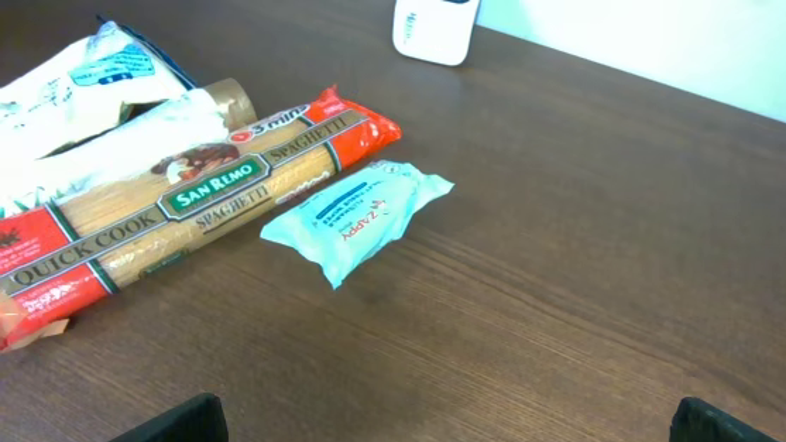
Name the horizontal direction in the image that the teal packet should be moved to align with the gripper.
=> Right
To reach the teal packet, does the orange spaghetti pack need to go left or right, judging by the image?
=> Right
